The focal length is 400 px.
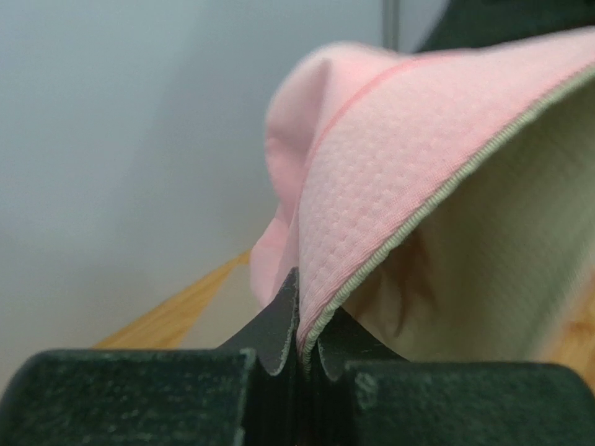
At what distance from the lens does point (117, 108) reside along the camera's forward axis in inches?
23.98

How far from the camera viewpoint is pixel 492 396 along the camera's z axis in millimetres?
32

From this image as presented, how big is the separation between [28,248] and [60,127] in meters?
0.191

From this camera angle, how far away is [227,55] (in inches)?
27.01

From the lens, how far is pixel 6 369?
669 millimetres

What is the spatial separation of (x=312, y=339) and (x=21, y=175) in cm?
62.5

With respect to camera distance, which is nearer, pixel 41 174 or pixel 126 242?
pixel 41 174

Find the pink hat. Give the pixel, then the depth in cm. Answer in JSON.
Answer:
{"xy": [390, 177], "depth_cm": 10.0}

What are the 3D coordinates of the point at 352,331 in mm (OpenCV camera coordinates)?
(12, 24, 87)

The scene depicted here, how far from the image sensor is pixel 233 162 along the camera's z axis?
79.0cm

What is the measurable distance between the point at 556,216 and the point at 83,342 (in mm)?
805

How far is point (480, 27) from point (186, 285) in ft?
2.509

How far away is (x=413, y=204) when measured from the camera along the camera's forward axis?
9.0 cm

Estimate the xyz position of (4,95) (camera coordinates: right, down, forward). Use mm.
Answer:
(-371, -162, 516)

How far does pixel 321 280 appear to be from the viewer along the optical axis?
99mm

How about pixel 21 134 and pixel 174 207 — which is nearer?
pixel 21 134

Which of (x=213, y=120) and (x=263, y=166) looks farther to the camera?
(x=263, y=166)

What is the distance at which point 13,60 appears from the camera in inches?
19.97
